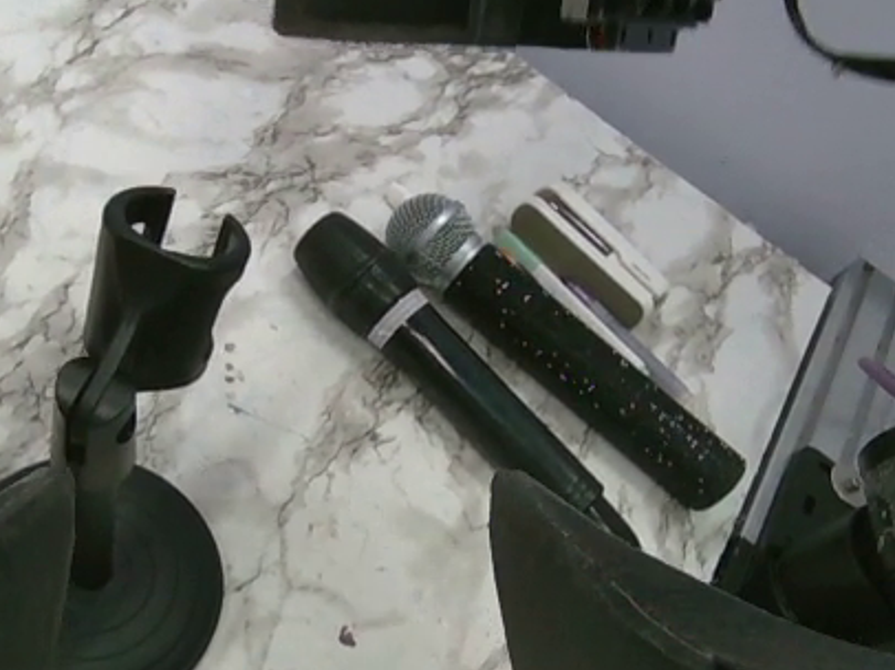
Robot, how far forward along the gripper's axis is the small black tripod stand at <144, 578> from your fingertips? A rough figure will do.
8 cm.
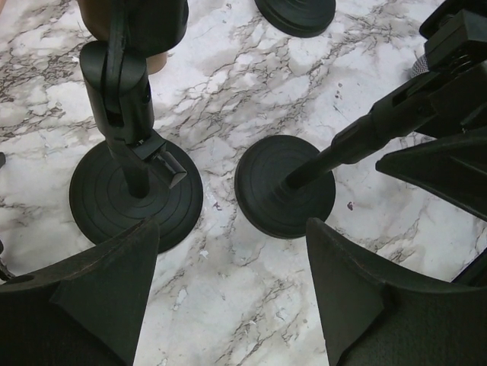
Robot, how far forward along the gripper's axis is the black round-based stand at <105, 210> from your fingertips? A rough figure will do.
6 cm.
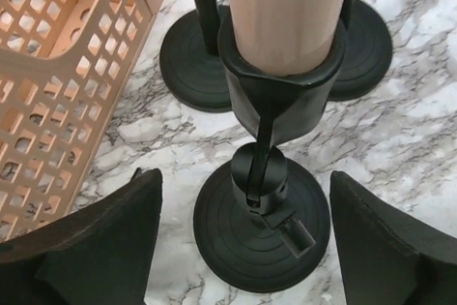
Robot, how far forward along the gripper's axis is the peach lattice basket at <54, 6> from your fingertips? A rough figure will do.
25 cm.
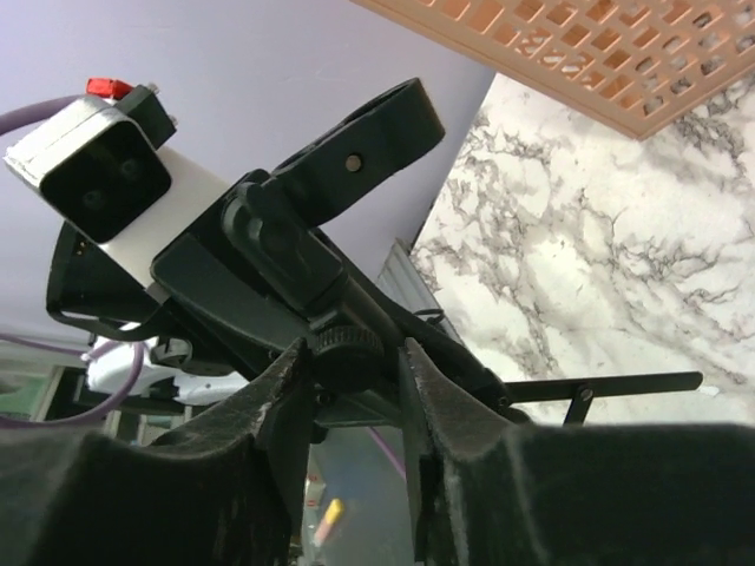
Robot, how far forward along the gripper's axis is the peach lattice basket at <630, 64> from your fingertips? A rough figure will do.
24 cm.
